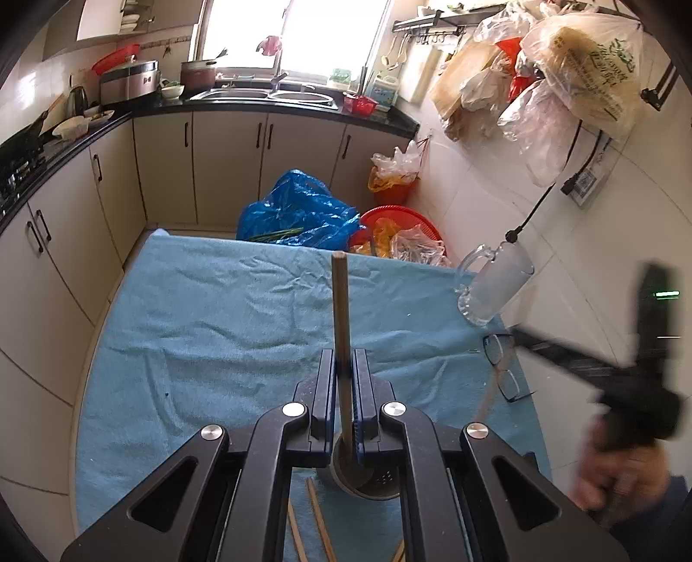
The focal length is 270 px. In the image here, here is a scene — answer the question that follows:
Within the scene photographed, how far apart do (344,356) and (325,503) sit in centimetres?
23.0

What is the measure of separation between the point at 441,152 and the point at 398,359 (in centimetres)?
91.2

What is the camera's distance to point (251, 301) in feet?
1.21

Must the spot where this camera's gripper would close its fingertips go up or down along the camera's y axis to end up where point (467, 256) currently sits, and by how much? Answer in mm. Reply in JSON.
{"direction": "up", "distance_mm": 89}

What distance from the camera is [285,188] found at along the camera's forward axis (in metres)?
0.78

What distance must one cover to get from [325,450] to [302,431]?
1.0 centimetres

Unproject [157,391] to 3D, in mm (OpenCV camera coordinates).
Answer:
(-224, 124, 243)

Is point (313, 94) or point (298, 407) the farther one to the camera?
point (313, 94)

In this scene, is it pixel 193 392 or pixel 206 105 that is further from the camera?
pixel 206 105

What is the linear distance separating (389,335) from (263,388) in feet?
0.65

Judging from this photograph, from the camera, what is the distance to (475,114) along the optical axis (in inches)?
25.84

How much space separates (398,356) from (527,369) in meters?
0.41

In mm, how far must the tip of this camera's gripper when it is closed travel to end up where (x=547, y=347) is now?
156

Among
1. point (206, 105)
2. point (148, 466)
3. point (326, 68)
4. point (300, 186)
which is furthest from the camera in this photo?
point (326, 68)

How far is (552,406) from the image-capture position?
0.42 metres

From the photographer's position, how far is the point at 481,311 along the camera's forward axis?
45.0 cm

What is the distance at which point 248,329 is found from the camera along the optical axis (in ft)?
1.11

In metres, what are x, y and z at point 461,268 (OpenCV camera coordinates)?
(0.204, -0.035, 0.432)

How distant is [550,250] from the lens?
0.48m

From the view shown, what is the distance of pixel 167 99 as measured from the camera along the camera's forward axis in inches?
34.70

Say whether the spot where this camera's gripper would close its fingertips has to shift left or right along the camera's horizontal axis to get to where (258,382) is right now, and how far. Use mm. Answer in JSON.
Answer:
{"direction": "left", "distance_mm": 104}

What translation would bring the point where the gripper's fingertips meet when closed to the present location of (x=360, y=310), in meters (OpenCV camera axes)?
(0.026, 0.000, 0.282)

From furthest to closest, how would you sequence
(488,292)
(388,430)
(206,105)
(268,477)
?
1. (206,105)
2. (488,292)
3. (388,430)
4. (268,477)

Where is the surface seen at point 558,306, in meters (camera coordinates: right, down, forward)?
(0.482, 0.041, 0.457)

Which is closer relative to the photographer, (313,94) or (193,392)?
(193,392)

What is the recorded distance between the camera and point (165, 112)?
0.83m

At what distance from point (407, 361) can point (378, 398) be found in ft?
0.99
